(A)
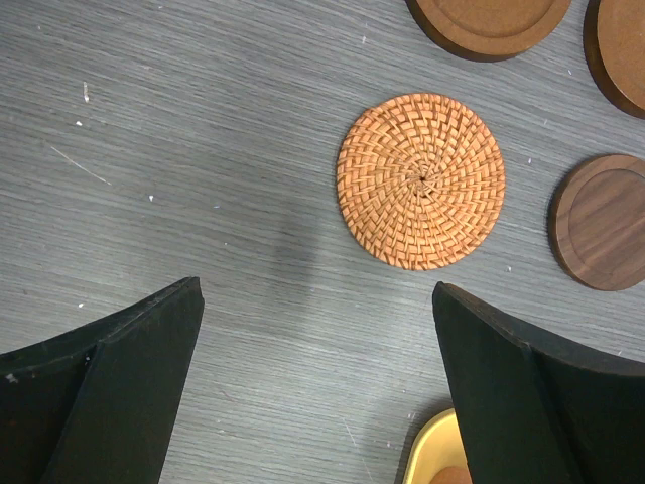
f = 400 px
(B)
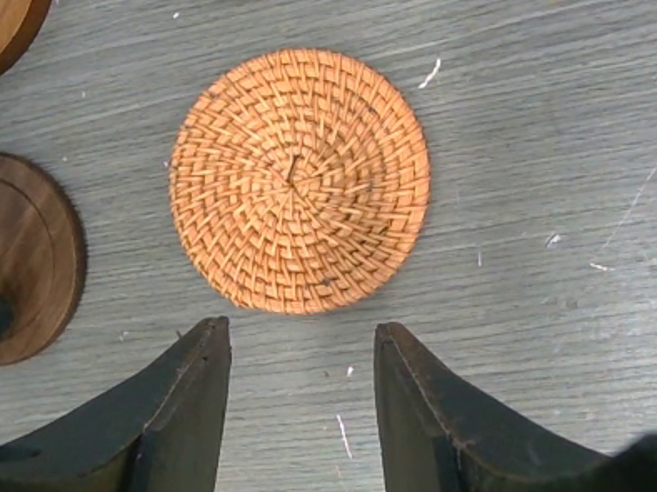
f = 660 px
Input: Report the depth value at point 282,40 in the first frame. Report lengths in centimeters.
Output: 22.9cm.
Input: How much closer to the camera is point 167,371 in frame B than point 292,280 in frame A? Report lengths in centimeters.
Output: 12.9cm.
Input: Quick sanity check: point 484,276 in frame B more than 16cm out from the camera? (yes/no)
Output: Yes.
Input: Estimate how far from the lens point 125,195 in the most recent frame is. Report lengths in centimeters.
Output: 26.2cm.
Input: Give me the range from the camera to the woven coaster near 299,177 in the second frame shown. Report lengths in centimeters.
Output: 24.0cm.
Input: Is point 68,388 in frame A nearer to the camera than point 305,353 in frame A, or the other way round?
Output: Point 68,388 in frame A.
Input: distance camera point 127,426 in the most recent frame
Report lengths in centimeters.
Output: 8.4cm.
